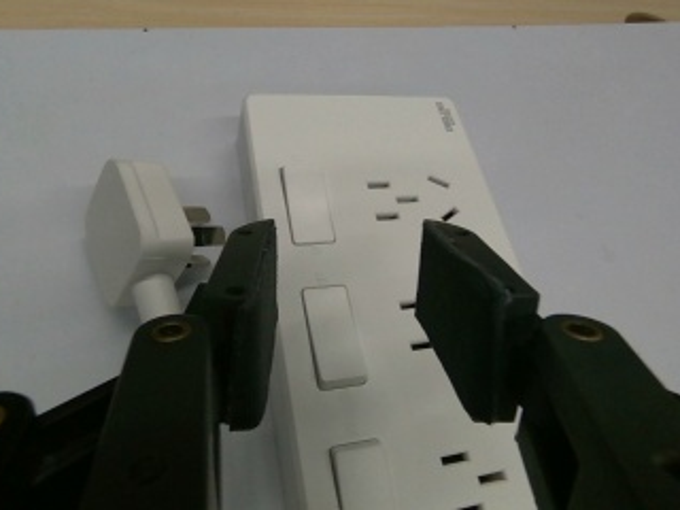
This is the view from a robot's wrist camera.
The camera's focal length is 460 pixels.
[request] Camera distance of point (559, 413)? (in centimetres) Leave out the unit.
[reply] 6.6
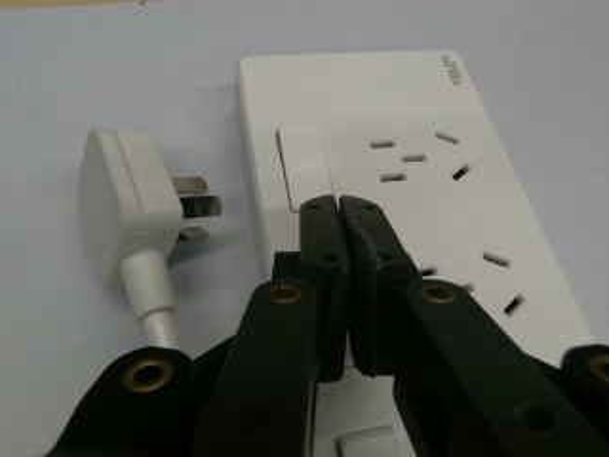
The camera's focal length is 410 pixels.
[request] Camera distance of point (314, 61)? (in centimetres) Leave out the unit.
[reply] 14.7
